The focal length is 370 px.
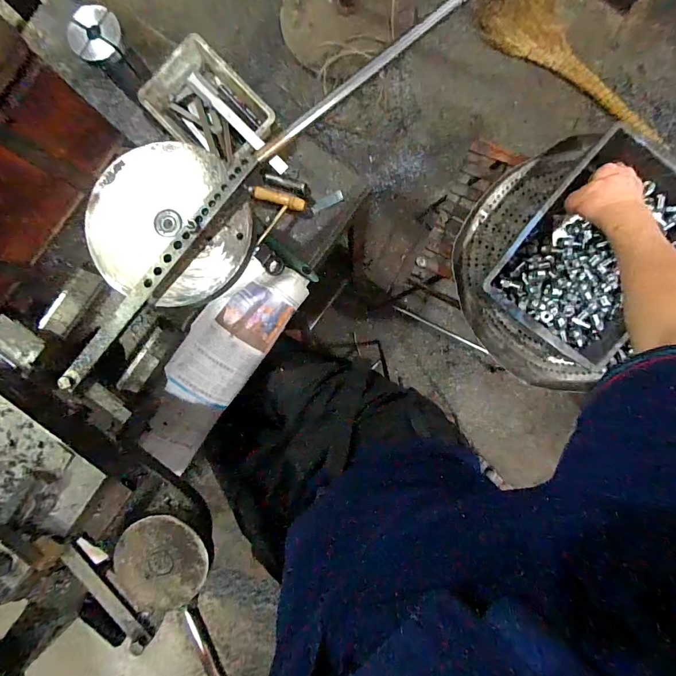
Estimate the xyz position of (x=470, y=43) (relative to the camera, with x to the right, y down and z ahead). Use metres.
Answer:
(0.457, -1.017, 1.272)

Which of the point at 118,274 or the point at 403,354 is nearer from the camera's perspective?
the point at 118,274

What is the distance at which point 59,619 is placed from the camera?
59.9cm

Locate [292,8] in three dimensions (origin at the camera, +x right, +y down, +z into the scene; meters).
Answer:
(-0.159, -1.152, 1.287)

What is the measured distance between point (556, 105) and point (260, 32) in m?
1.09

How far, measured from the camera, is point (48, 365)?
448 millimetres

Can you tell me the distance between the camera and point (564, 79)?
1.27m

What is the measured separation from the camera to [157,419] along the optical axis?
20.88 inches

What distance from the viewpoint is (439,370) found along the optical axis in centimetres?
126.6

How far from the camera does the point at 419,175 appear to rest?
1.28 meters

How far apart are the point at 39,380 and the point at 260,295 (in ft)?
0.92

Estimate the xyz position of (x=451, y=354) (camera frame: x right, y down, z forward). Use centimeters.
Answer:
(39.2, 5.8, 127.0)

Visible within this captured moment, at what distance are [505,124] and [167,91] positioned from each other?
1190 mm

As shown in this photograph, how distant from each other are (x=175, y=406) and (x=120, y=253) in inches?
9.07

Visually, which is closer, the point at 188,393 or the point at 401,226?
the point at 188,393

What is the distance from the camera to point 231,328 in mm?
529

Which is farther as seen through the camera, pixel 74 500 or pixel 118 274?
pixel 118 274

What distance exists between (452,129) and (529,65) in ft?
1.06

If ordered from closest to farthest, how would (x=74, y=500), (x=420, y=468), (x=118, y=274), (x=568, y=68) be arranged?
(x=74, y=500) < (x=118, y=274) < (x=420, y=468) < (x=568, y=68)

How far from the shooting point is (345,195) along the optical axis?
557 mm

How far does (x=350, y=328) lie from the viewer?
1277 mm

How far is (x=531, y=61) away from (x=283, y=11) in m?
0.87

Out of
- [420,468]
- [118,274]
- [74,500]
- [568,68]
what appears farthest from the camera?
[568,68]
